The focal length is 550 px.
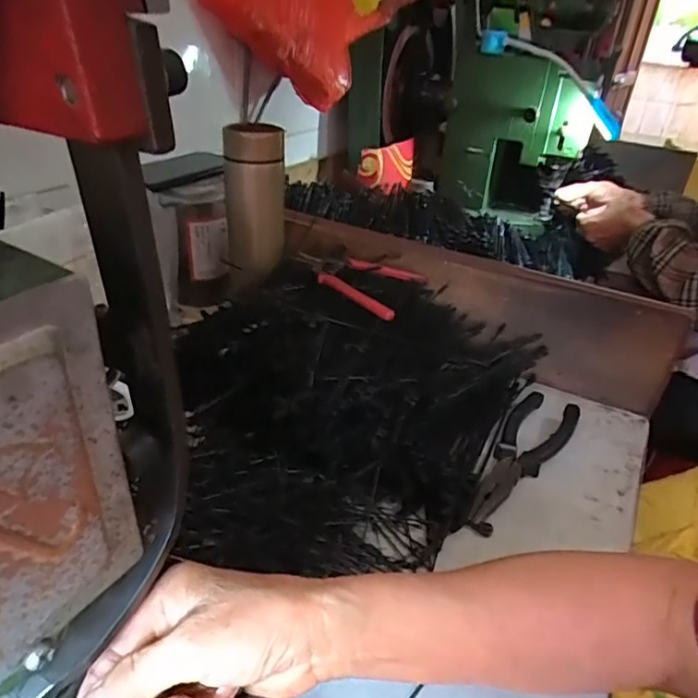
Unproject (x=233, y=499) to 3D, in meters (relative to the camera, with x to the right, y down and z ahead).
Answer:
(-0.080, 0.104, 0.379)

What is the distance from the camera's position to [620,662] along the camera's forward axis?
0.914ft

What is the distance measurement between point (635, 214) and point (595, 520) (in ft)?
1.910

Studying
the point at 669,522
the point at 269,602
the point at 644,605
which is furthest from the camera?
the point at 669,522

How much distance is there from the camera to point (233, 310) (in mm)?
483

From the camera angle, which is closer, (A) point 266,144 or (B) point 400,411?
(B) point 400,411

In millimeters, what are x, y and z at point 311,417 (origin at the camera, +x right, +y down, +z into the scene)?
(-29, 53, 418)

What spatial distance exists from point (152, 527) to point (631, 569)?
0.253 meters

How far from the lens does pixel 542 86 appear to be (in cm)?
83.9

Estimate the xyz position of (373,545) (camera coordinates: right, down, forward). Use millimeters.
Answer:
(18, 141, 392)

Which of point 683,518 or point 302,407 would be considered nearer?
point 302,407

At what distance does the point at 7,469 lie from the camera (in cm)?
14.3

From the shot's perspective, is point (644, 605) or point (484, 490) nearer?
point (644, 605)

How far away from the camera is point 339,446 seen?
0.415 m

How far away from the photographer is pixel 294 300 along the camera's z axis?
0.555 m

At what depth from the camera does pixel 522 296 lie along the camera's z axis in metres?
0.557

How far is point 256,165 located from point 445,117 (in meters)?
0.599

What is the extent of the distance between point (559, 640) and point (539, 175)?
87.6cm

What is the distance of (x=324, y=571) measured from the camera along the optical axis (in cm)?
36.2

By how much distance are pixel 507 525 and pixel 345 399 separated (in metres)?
0.157

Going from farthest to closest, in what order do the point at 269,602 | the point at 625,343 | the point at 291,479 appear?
1. the point at 625,343
2. the point at 291,479
3. the point at 269,602

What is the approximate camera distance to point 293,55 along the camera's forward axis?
27.57 inches

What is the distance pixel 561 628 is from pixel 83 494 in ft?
0.782
